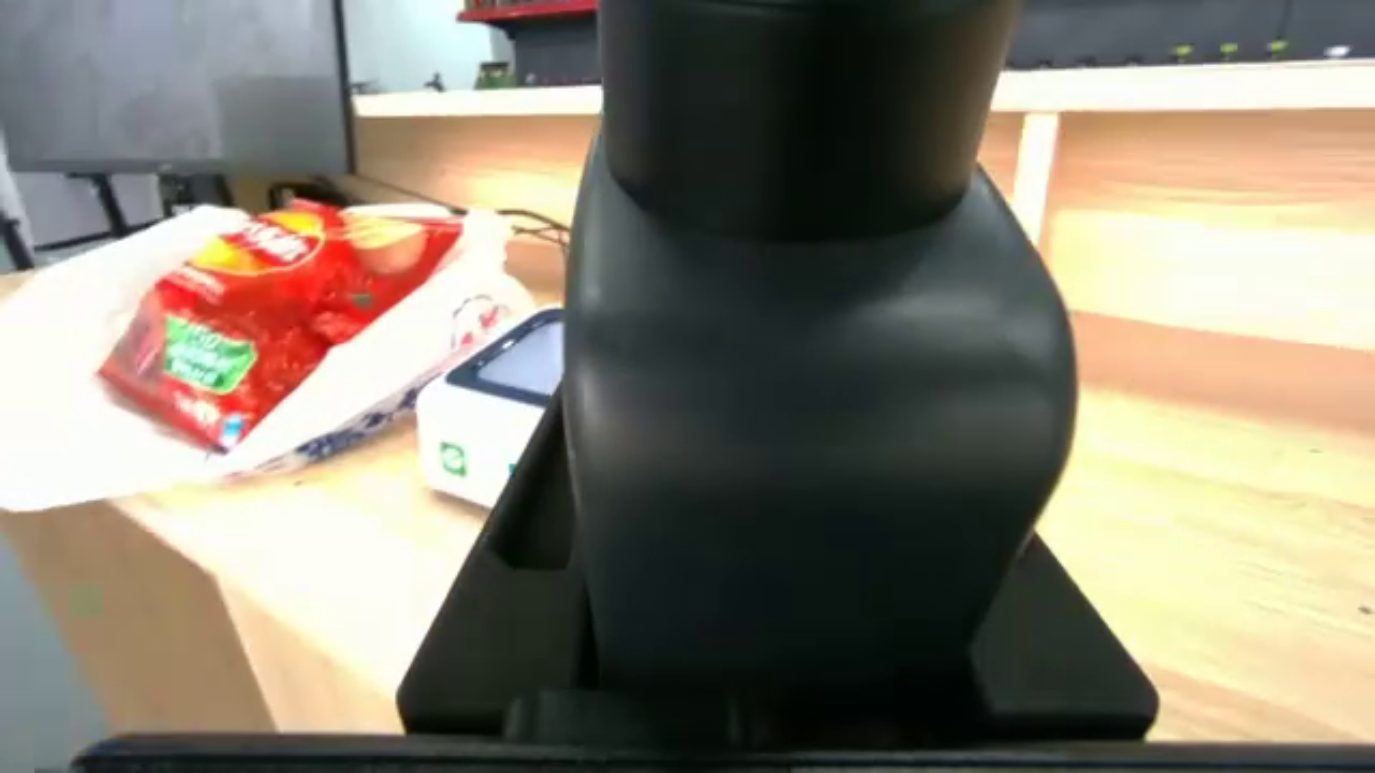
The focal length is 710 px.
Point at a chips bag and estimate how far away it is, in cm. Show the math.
Pixel: (284, 288)
Opposite edges: (143, 409), (367, 215)
Apparent size = √((367 - 143)² + (409 - 215)²) = 296 px
True size ≈ 17.1 cm
Distance = focal length × true size / apparent size = 710 × 17.1 / 296 = 41.0 cm
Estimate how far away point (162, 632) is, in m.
1.009
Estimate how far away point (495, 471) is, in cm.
31.4
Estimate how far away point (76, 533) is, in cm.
90.0
